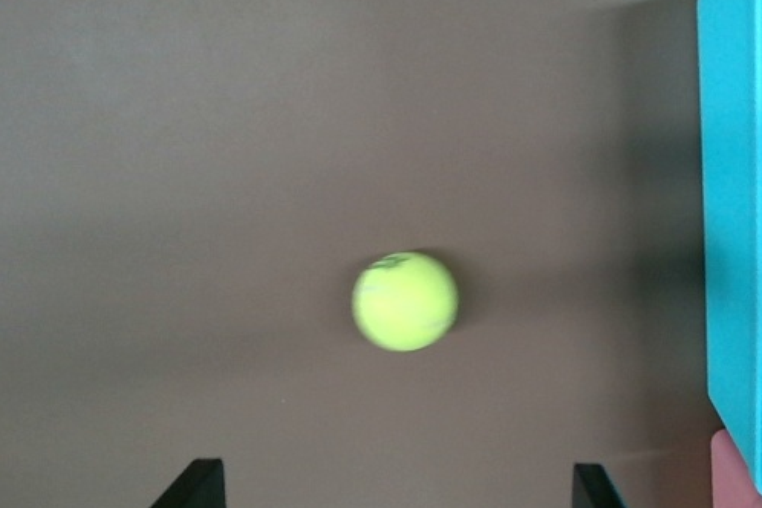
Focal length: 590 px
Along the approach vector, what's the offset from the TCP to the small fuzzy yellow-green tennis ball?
Approx. 8.9 inches
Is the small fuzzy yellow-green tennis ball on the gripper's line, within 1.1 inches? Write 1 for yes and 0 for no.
1
